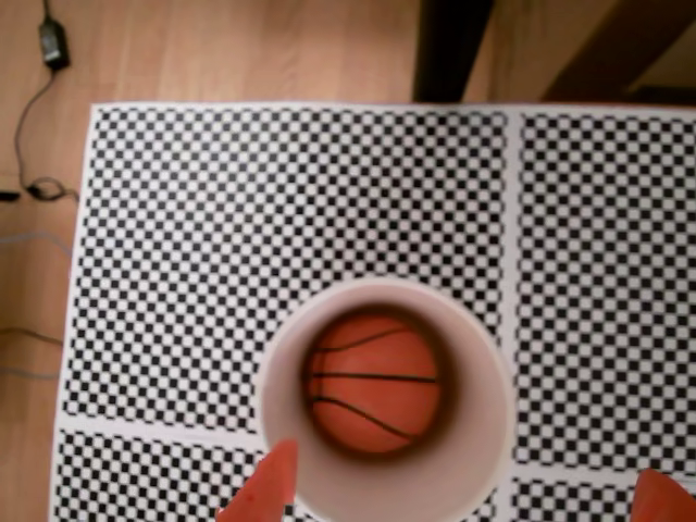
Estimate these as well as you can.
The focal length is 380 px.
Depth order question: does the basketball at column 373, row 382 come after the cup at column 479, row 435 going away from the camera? Yes
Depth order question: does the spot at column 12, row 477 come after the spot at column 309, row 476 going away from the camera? Yes
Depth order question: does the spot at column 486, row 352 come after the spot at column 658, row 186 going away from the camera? No
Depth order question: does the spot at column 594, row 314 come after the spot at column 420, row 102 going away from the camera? No
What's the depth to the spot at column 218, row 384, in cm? 24.5
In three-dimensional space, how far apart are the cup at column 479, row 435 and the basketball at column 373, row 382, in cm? 8.3
